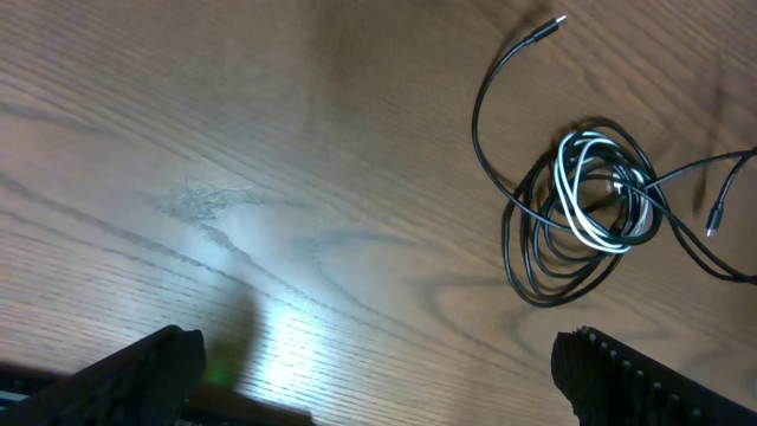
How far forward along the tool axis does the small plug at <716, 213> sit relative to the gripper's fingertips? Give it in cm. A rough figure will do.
27 cm.
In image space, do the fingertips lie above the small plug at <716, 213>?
No.
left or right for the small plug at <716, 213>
Right.
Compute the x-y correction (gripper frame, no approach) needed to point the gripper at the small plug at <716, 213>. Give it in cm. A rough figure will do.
Right 33 cm; down 9 cm.
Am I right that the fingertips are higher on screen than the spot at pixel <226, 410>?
Yes.
